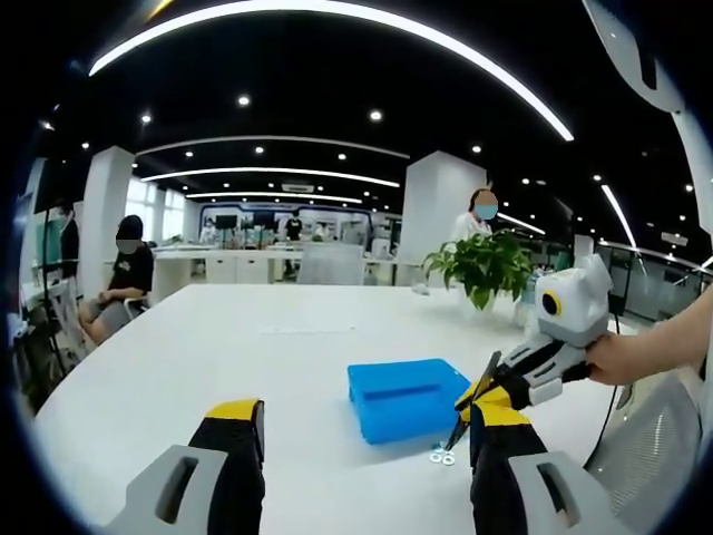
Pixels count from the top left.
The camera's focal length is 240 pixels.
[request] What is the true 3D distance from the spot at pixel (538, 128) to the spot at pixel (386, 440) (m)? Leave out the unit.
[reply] 3.32
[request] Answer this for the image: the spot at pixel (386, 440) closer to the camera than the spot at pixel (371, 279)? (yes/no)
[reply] Yes.
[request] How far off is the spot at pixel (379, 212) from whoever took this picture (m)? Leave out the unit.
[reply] 4.91
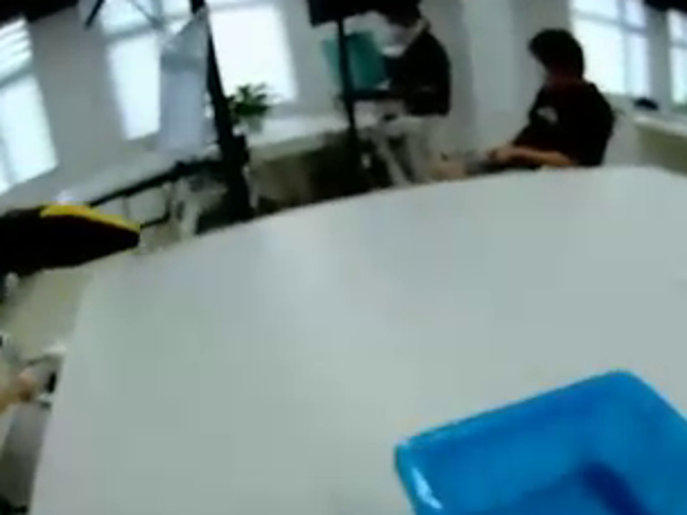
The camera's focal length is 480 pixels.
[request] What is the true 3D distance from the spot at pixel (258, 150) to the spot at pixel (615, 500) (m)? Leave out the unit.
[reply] 1.96
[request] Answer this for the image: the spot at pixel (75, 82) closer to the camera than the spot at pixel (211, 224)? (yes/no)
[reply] No.
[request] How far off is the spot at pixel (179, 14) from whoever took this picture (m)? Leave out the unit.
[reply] 3.48
